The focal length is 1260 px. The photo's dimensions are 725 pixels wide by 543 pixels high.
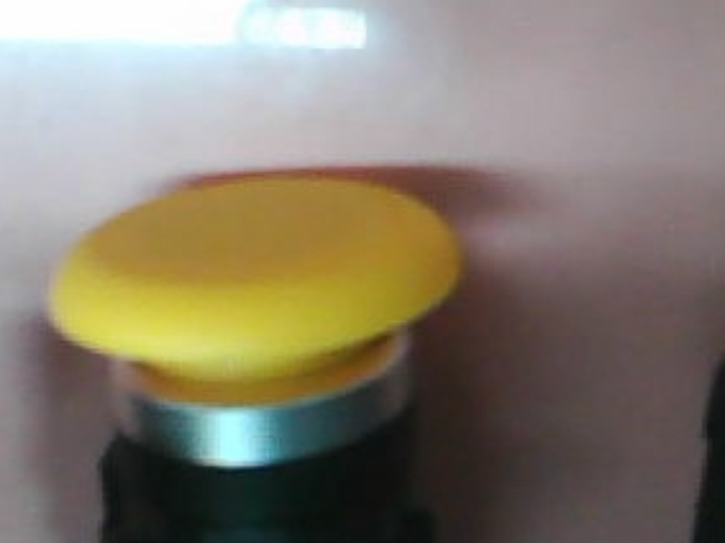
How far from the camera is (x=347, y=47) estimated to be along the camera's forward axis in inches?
5.33

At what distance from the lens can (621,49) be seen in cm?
13.4

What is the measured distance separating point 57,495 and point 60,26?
55mm

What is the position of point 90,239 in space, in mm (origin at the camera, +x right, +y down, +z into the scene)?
(-26, -3, 120)

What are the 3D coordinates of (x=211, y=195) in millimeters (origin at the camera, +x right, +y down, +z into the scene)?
(-16, -8, 131)

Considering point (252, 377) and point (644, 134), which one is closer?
point (252, 377)

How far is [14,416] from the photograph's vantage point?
148 mm

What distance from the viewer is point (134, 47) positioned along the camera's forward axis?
136 millimetres

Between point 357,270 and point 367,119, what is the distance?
3.0 cm

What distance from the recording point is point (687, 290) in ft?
0.462

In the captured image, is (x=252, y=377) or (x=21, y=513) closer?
(x=252, y=377)

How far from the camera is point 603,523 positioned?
149 millimetres

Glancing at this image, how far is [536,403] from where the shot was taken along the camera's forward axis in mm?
145

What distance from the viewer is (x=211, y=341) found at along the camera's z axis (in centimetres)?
10.7

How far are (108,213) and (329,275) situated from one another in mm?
41

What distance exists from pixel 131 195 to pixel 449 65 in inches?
1.51

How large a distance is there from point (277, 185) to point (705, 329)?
1.94 inches

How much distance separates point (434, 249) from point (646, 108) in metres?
0.033

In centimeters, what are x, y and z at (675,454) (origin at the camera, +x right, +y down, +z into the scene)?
(3.4, 2.0, 14.6)

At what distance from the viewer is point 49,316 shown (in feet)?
0.474
